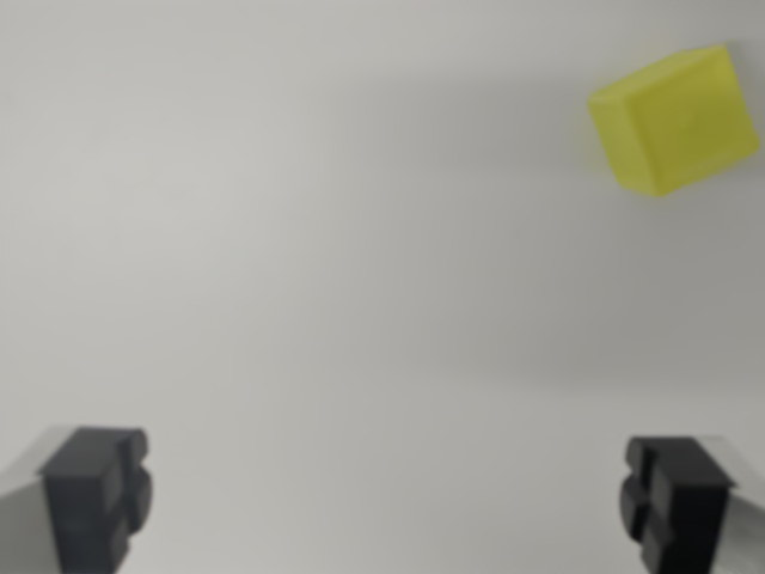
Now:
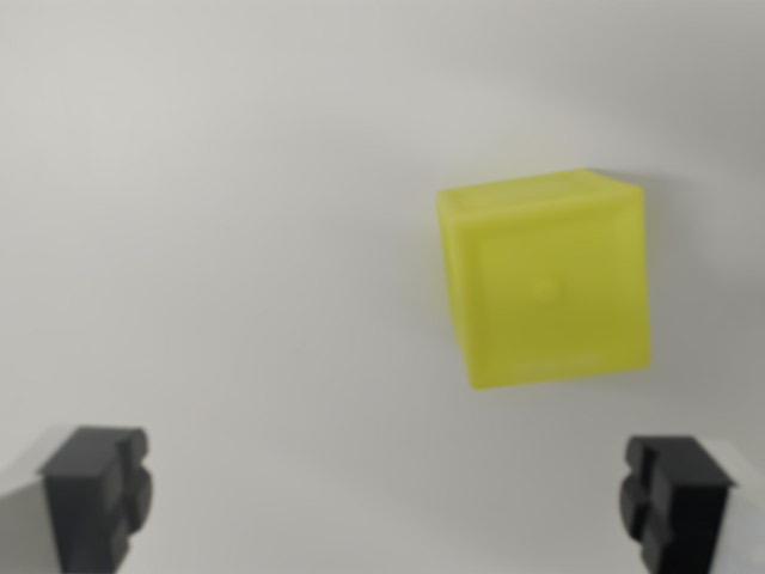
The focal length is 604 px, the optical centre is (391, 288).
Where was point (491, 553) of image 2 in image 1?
[684, 332]
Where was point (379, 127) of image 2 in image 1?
[541, 67]
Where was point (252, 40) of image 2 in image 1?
[452, 39]
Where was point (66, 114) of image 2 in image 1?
[350, 122]
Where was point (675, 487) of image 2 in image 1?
on the gripper
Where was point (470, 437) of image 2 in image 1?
[649, 254]
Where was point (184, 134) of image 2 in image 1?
[422, 111]
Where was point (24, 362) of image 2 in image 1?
[353, 287]
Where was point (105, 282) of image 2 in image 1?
[393, 220]
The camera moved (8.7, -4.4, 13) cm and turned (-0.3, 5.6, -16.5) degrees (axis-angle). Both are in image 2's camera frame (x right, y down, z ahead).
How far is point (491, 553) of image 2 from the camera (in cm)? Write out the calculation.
In image 1: (684, 332)
Lens distortion: small
With the camera's turn undone = (684, 332) rotated by (0.3, -5.6, 16.5) degrees = (592, 397)
Parallax in y = 397 - 553 = -156 px
Pixels from centre = 397 - 288 = 109 px
Depth = (focal length × move down - pixels from centre × move ahead) / parallax = (604 × (-4.4) - 109 × 13) / (-156) = (-2657.6 - 1417) / (-156) = -4074.6 / (-156) = 26.1 cm
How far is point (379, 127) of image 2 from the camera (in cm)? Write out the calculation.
In image 1: (541, 67)
Lens distortion: small
With the camera's turn undone = (541, 67) rotated by (0.3, -5.6, 16.5) degrees = (536, 111)
Parallax in x = 536 - 379 = 157 px
Pixels from centre = 536 - 391 = 145 px
Depth = (focal length × move right - pixels from centre × move ahead) / parallax = (604 × 8.7 - 145 × 13) / 157 = (5254.8 - 1885) / 157 = 3369.8 / 157 = 21.5 cm
